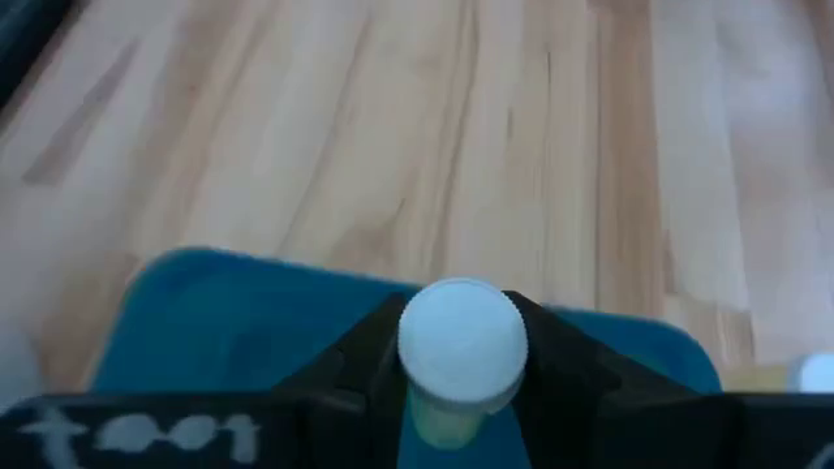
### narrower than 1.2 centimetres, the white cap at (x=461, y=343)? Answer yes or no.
No

